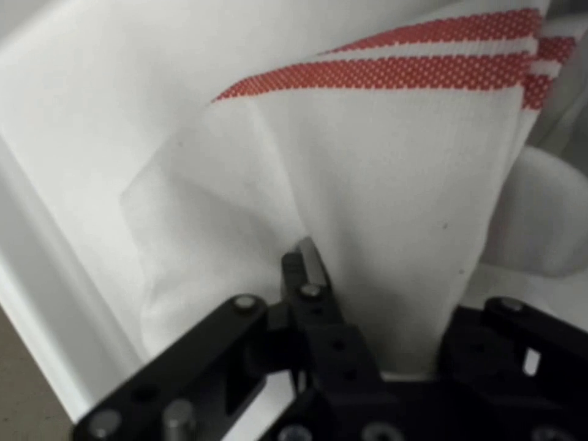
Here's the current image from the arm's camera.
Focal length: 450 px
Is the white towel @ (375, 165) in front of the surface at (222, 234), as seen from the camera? yep
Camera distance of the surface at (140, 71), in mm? approximately 189 mm
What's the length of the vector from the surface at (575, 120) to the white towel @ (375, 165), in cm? approximately 8.4 cm
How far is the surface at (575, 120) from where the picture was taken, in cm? approximately 16.9 cm
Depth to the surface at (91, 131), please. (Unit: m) approximately 0.193 m
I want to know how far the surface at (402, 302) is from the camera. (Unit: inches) approximately 5.1 in
